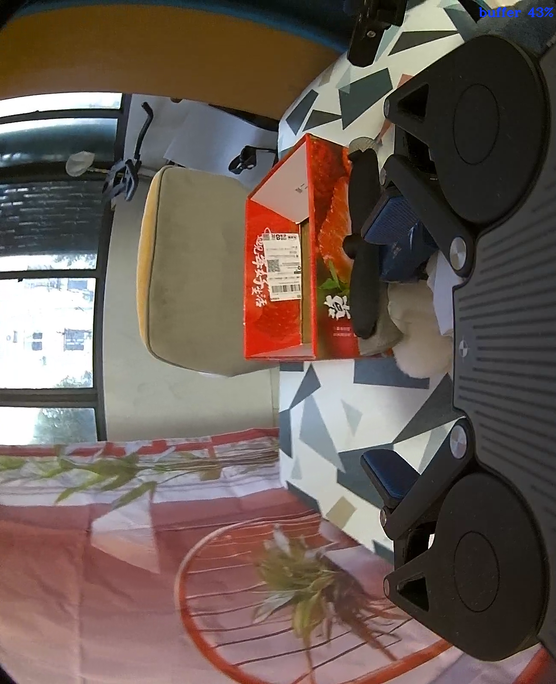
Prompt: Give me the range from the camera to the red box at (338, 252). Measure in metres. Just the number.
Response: 0.373

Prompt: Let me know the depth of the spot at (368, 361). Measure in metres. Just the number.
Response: 0.461

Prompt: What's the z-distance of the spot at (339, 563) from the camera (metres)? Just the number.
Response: 0.420

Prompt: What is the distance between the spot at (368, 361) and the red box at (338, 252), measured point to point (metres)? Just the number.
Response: 0.171

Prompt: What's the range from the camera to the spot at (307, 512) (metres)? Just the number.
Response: 0.600

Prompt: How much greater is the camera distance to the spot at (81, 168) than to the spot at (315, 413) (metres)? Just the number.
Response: 0.861

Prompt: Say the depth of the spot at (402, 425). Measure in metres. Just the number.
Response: 0.397

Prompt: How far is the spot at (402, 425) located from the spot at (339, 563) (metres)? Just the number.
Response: 0.250

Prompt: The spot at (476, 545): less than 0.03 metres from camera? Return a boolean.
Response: False

